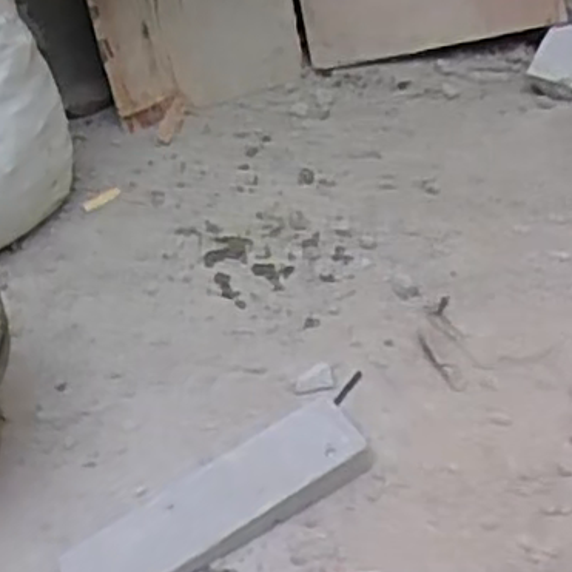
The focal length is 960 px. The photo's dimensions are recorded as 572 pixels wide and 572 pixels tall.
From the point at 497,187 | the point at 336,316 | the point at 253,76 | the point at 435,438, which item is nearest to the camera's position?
the point at 435,438

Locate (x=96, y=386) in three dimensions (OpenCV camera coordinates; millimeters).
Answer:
(-212, 112, 1077)

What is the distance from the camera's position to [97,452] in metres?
1.02

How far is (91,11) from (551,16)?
0.73m

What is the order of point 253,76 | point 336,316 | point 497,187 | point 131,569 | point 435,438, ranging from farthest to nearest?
point 253,76 > point 497,187 > point 336,316 > point 435,438 > point 131,569

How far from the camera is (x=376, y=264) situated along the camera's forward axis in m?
1.18

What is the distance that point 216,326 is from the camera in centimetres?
111.3

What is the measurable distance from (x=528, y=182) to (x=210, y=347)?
0.49 meters

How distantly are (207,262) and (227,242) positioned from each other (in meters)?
0.04

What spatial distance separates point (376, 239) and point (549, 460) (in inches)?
13.75

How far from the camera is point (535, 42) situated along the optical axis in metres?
1.47

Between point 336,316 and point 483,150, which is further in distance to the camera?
point 483,150

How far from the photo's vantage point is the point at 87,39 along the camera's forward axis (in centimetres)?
136.7

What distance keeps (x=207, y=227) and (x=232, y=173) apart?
0.12 meters

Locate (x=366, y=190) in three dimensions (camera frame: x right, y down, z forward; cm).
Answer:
(10.6, -12.7, 128.6)

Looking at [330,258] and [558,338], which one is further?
[330,258]

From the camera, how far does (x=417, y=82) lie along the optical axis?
57.80 inches

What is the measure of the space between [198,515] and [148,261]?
0.39 m

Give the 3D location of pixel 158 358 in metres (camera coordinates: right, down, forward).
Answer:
(-0.146, 0.082, 1.099)

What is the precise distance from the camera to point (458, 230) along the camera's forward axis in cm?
120.9

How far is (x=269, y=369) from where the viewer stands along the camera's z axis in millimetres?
1072

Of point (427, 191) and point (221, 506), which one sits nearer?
point (221, 506)

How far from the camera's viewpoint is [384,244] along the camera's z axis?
3.941ft
